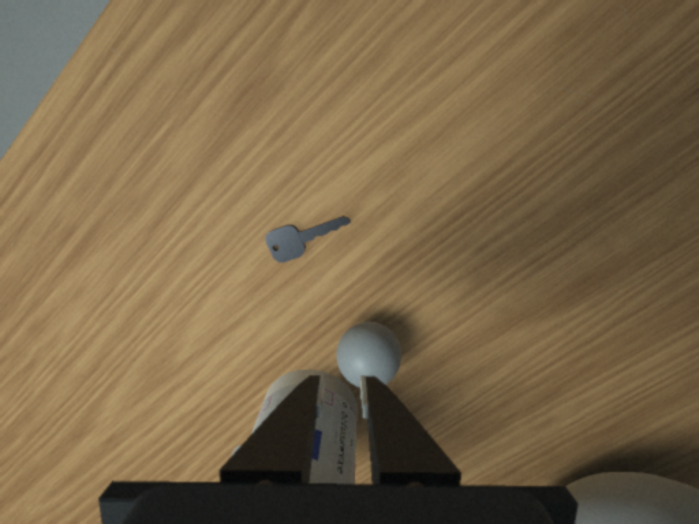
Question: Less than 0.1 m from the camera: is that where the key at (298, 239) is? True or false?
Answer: false

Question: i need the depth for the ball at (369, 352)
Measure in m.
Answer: about 0.202 m

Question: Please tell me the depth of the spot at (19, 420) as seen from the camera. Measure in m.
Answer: about 0.280 m

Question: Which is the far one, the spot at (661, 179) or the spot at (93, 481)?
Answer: the spot at (93, 481)

